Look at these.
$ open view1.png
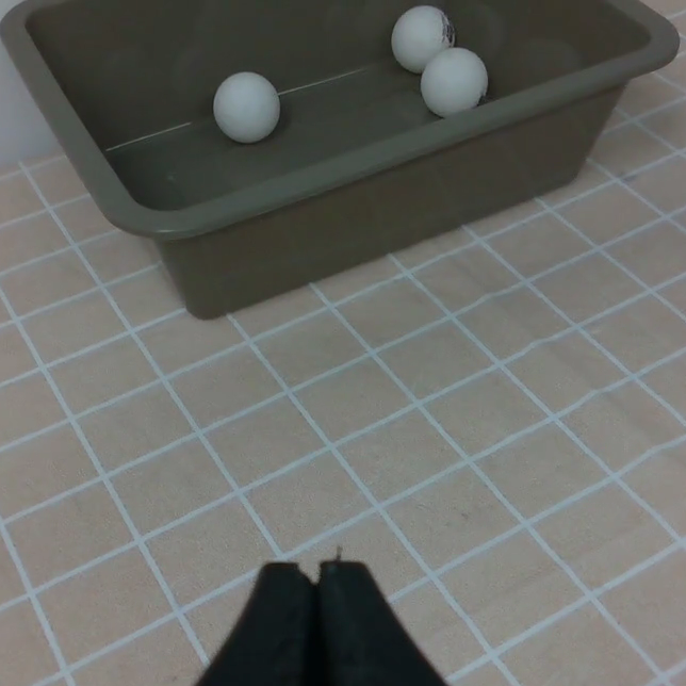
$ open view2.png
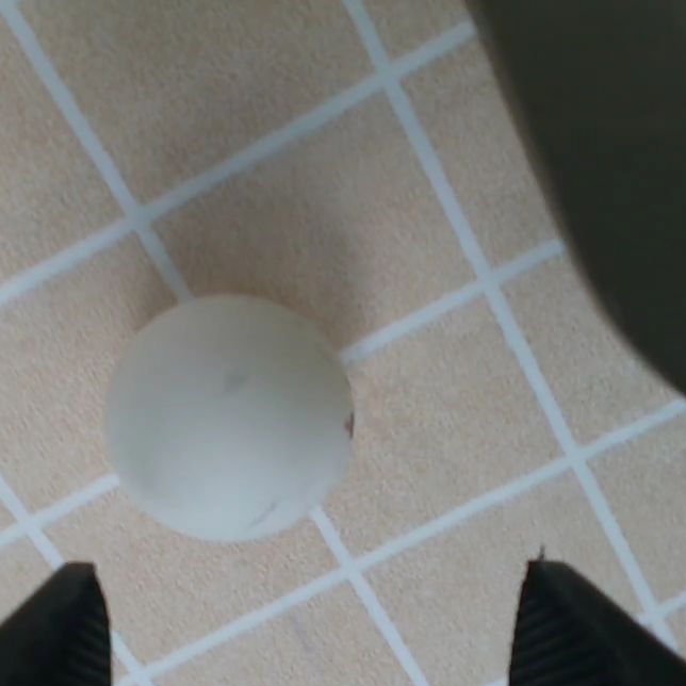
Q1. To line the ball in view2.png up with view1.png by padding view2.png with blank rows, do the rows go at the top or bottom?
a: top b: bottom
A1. b

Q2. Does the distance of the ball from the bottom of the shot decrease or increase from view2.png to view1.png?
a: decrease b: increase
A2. b

